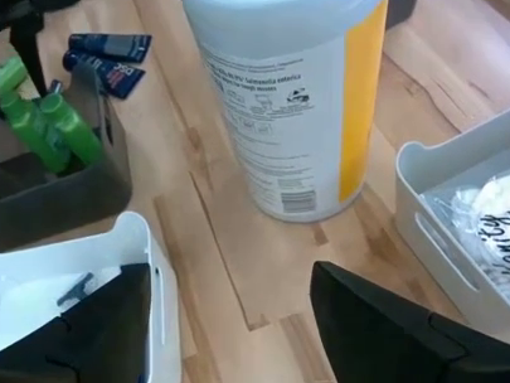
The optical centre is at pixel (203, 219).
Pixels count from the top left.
Q1. From the gripper's fingertips, what is the position of the green bottle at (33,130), in cm? Axes: x right, y up, z backward.
A1. [-17.2, 10.1, -28.5]

Q2. camera frame (x right, y up, z backward): where is the white cylinder relative to the fingertip point, in cm?
A2. [2.9, 9.8, -7.8]

